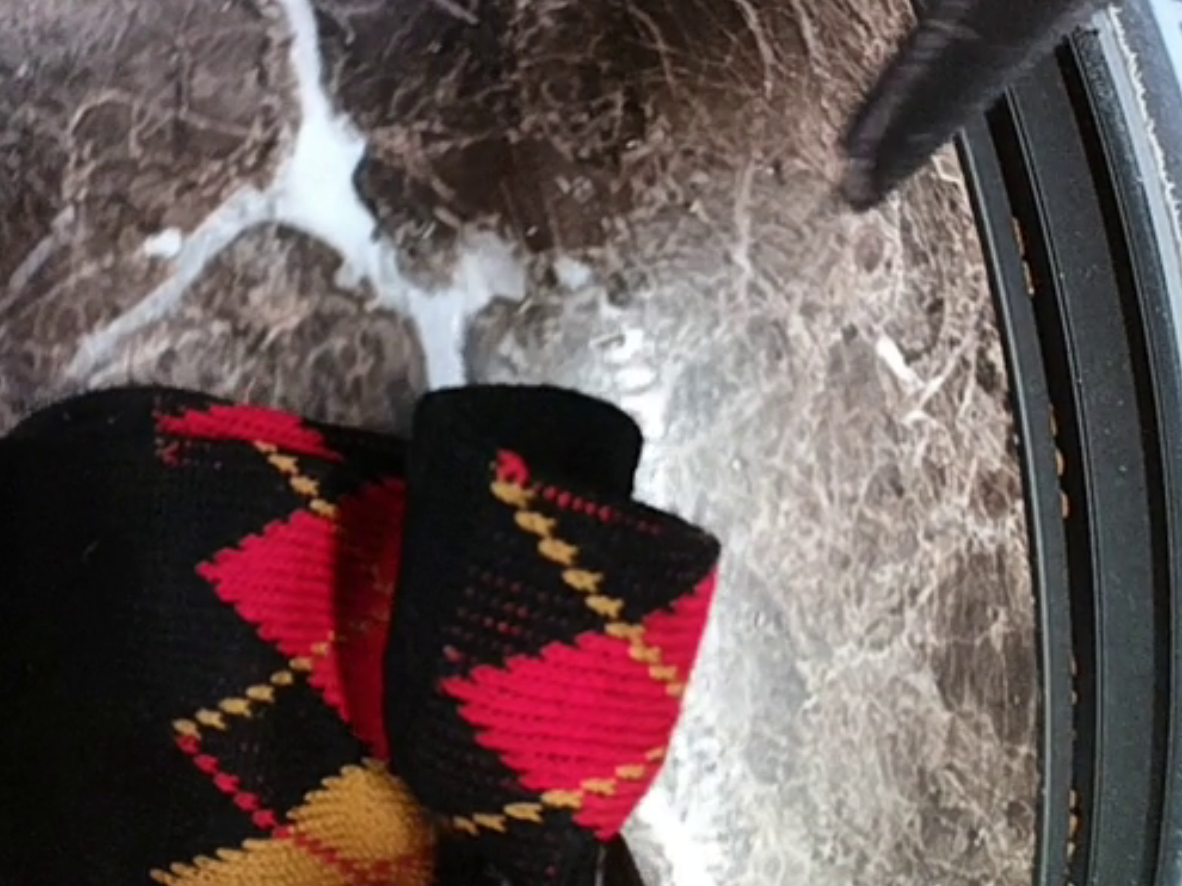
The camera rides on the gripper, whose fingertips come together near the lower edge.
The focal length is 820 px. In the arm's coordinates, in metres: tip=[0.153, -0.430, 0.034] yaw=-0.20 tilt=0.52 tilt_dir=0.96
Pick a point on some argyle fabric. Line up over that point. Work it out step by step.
Argyle fabric: pixel (280, 691)
Where the gripper would land: (517, 798)
Gap right in the image ≈ -0.031 m
Gap up in the image ≈ 0.022 m
Image right, in the arm's axes = (cos(yaw), sin(yaw)) = (cos(-0.20), sin(-0.20)) = (0.980, -0.199)
Image up, in the arm's axes = (-sin(yaw), cos(yaw)) = (0.199, 0.980)
Move = gap right * image right + gap up * image up = -0.031 * (0.980, -0.199) + 0.022 * (0.199, 0.980) = (-0.026, 0.028) m
Target = tip + move = (0.153, -0.430) + (-0.026, 0.028) = (0.127, -0.402) m
Length of the move = sqrt((-0.026)^2 + 0.028^2) = 0.038 m
Lined up to begin with (within 0.02 m)? 0.038 >= 0.02, so no
